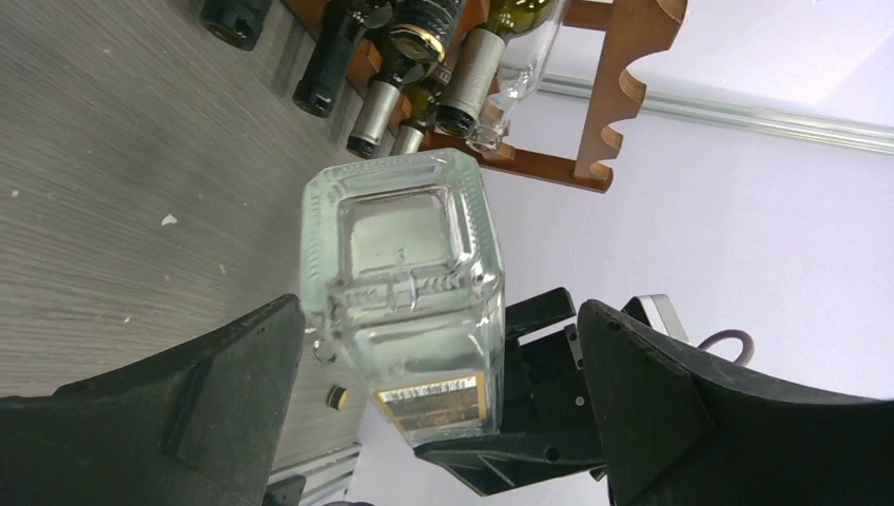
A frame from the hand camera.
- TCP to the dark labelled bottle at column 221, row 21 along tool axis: 16.4 cm.
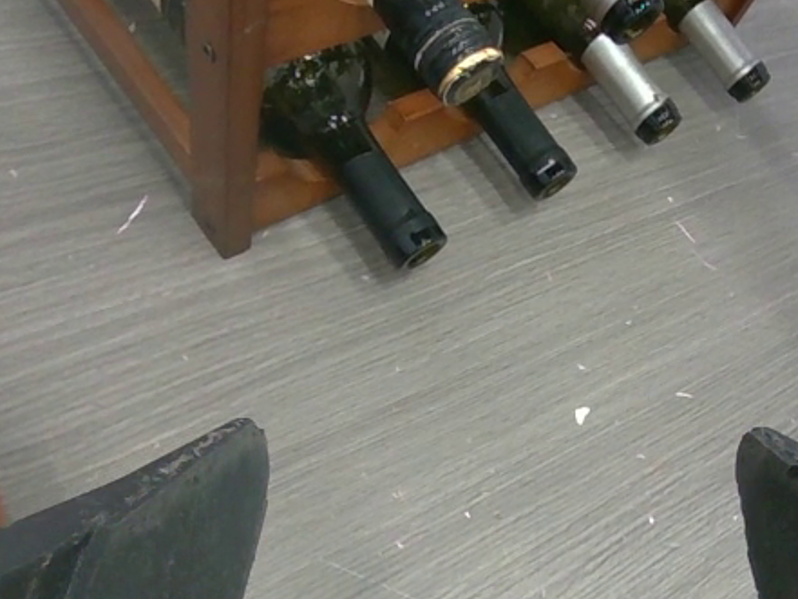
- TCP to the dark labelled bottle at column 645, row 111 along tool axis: 32.9 cm.
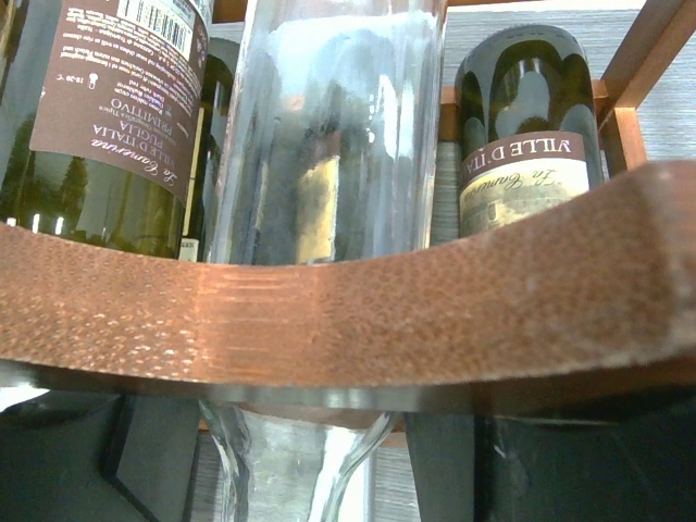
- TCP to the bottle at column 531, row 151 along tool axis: 11.7 cm.
